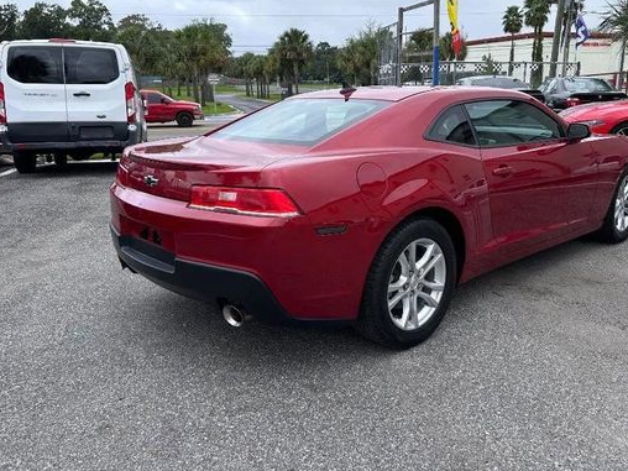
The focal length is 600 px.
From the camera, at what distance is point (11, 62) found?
28.0 feet

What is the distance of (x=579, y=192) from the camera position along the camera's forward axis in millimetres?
4311

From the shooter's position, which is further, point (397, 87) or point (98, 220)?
point (98, 220)

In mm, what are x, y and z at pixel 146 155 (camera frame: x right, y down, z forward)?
(-901, -434, 3245)

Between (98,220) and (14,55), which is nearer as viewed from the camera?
(98,220)

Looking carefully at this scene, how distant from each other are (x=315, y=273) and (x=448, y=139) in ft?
4.10

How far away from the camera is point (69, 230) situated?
5960 mm

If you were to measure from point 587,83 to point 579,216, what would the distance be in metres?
13.0

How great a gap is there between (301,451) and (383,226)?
1092 mm

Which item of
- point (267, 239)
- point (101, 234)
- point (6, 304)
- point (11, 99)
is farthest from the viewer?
point (11, 99)

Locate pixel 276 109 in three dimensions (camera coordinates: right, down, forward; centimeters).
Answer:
(-26, -87, 410)

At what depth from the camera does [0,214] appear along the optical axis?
6.70 m

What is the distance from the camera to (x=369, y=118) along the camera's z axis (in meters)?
3.25

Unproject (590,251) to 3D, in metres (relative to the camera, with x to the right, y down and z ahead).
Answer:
(2.32, 0.14, 4.91)

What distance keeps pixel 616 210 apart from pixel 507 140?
1828mm

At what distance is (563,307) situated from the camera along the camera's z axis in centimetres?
375

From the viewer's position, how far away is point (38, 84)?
337 inches

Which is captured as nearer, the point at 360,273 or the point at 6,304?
the point at 360,273

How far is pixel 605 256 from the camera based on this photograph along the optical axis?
15.7 ft

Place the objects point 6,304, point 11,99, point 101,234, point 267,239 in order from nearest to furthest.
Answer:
point 267,239 → point 6,304 → point 101,234 → point 11,99

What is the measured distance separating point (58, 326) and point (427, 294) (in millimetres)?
2161

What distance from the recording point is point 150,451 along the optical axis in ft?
7.83

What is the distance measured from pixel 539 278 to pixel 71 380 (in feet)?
10.3
